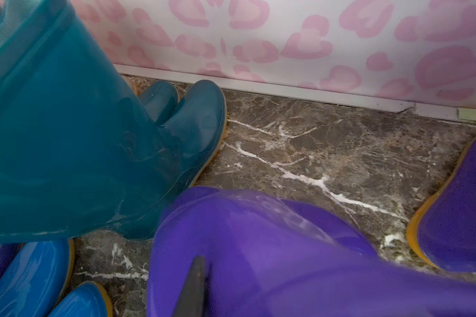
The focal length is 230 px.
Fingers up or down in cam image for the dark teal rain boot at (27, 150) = Up
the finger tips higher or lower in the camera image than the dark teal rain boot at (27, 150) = Lower
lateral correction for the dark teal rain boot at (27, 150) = Left
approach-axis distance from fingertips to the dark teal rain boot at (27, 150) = 2.4 inches
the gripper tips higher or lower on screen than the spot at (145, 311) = Higher
